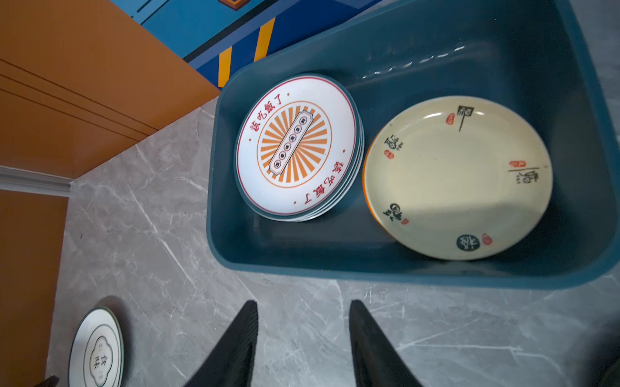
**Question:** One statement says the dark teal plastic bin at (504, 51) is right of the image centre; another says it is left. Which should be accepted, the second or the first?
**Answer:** the first

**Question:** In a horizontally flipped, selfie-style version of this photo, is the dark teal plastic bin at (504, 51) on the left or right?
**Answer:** left

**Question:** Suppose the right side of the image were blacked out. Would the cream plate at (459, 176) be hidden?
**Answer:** yes

